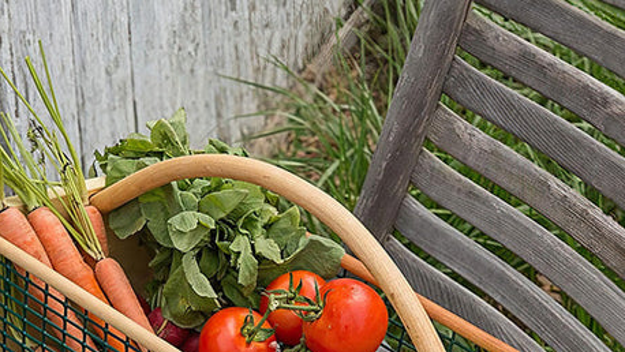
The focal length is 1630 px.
The object referred to as the leafy green bunch is roughly 0.2 m long.
